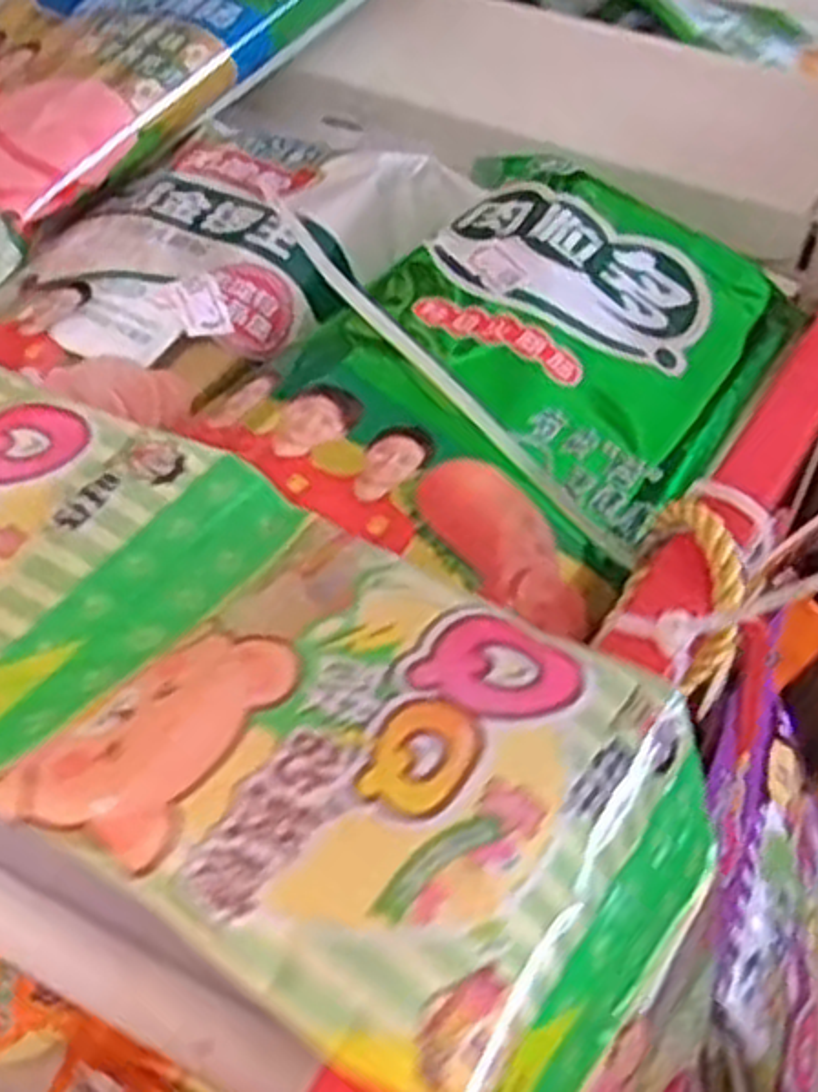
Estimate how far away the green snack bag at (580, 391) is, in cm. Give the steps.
Endpoints: (662, 211), (407, 554)
Real span ≈ 10.3 cm
Span in the image = √((662 − 407)² + (554 − 211)²) = 427 px
Focal length ≈ 1280 px
Depth = focal length × real span / span in the image = 1280 × 10.3 / 427 = 30.9 cm
